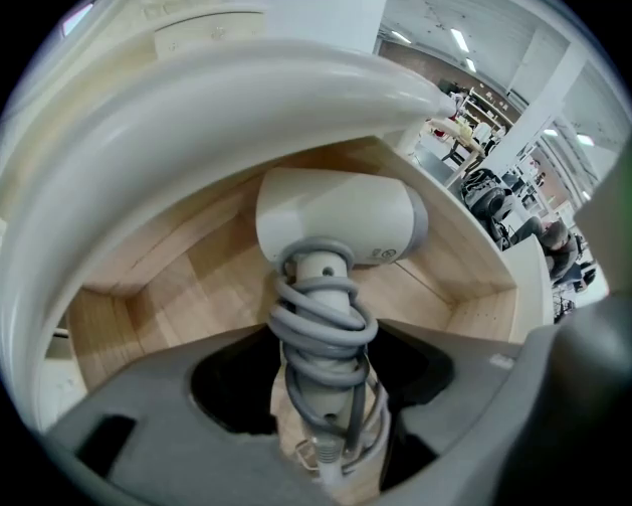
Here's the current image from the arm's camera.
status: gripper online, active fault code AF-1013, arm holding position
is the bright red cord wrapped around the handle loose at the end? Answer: The cord wrapped around the handle is grey, not red.
Check whether point (329, 338) lies at a greater depth than the white hair dryer at (336, 227). Answer yes or no. Answer: No
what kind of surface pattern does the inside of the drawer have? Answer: light wood grain
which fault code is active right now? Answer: The active fault code is AF-1013.
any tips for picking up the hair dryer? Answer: Grip it firmly around the body or handle and keep the wrapped cord from snagging on the drawer as you lift.
